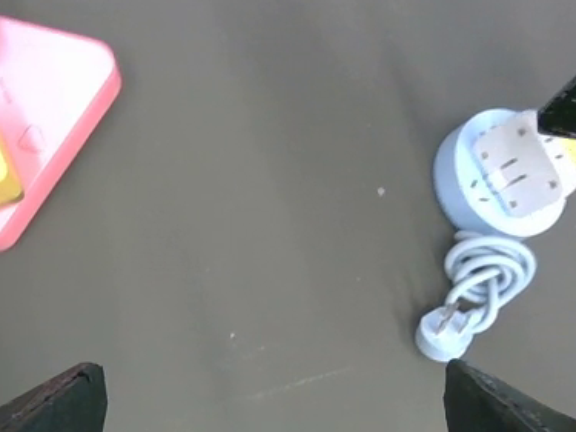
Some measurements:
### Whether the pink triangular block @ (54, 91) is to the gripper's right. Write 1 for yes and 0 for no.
0

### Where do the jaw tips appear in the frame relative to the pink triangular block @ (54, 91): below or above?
Below

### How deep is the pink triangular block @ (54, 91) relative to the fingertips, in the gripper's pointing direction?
Approximately 0.230 m

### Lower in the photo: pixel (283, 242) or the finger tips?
The finger tips

